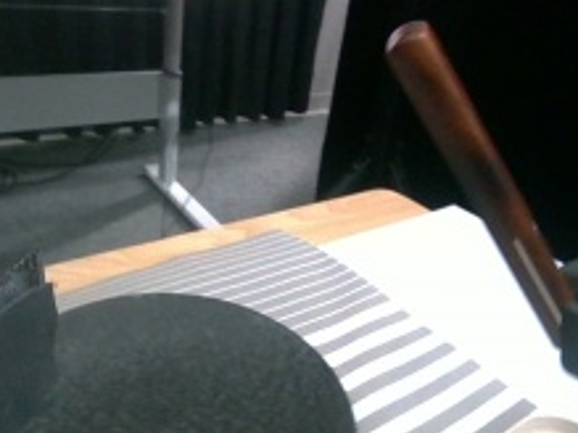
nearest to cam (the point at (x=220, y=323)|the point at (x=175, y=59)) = point at (x=220, y=323)
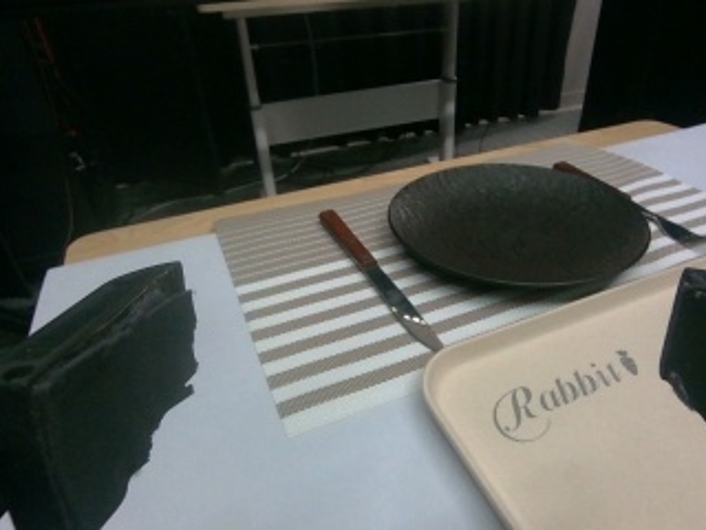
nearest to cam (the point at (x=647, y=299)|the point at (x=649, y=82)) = point at (x=647, y=299)
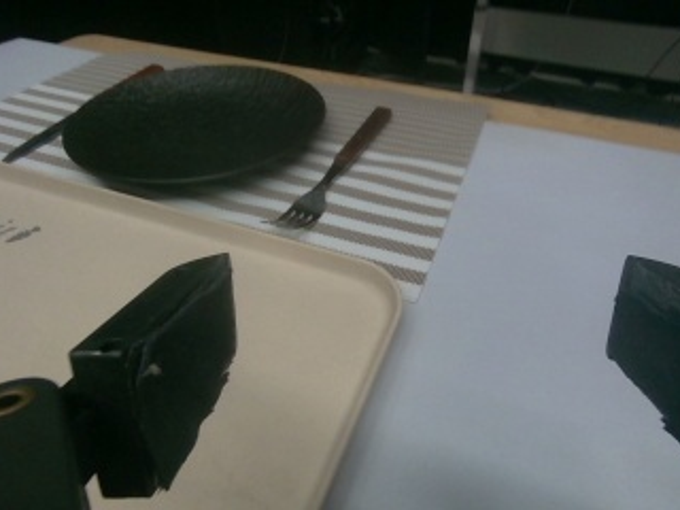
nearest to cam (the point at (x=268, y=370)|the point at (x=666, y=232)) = point at (x=268, y=370)
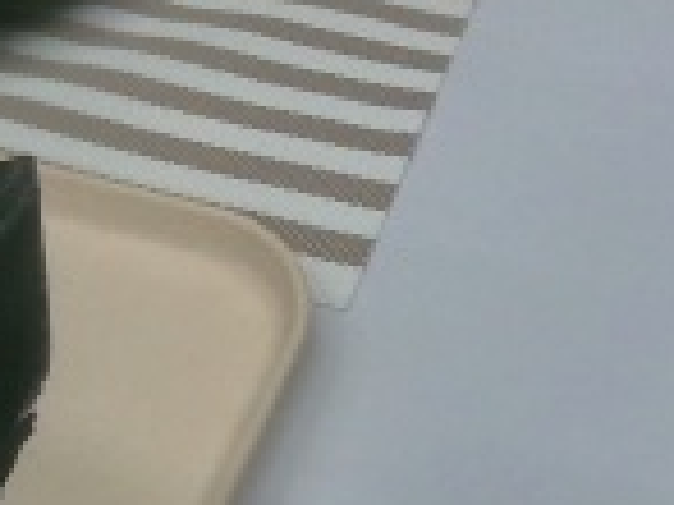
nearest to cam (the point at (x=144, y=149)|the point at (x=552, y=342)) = point at (x=552, y=342)
